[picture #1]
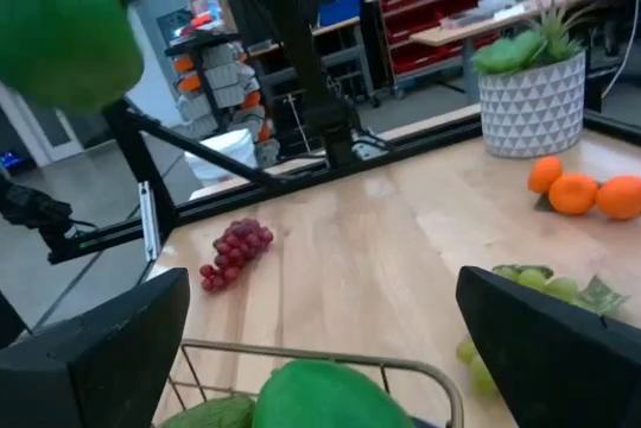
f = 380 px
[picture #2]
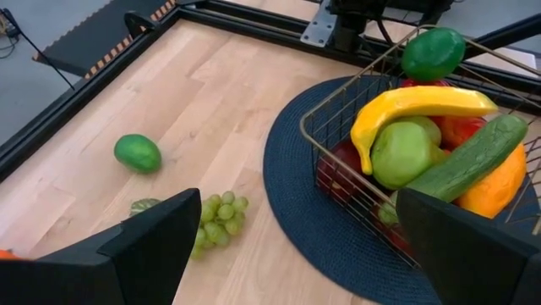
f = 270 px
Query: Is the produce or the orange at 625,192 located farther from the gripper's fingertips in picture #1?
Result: orange
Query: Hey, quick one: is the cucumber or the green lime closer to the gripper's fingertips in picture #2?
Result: cucumber
